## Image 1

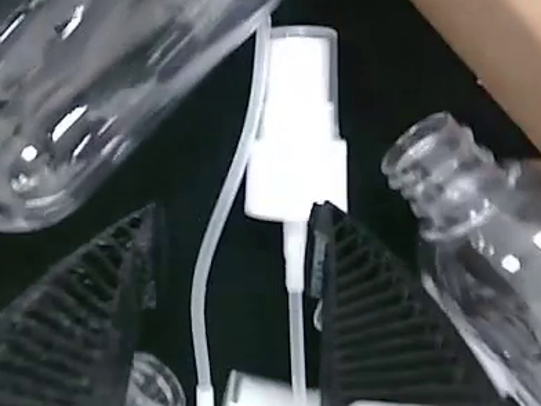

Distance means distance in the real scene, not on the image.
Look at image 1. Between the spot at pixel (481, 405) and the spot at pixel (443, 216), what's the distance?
About 49 mm.
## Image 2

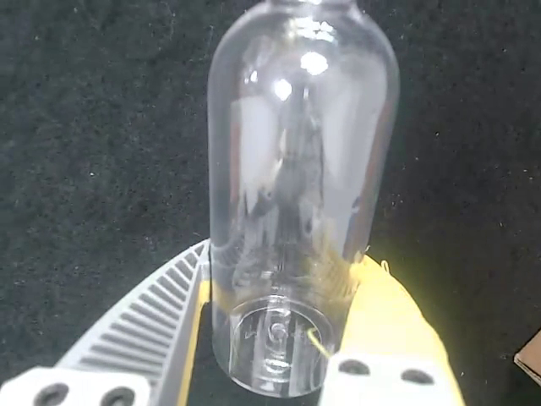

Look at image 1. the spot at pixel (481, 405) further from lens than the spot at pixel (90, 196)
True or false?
false
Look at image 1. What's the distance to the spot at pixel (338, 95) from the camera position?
About 149 mm from the camera.
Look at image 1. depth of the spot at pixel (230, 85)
The depth is 148 mm.
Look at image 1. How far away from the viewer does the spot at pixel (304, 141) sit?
Maybe 132 mm.
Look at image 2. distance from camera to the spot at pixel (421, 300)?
Looks like 175 mm.
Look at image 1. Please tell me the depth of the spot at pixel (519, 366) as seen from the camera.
Maybe 136 mm.
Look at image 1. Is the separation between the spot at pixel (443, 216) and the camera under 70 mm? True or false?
false
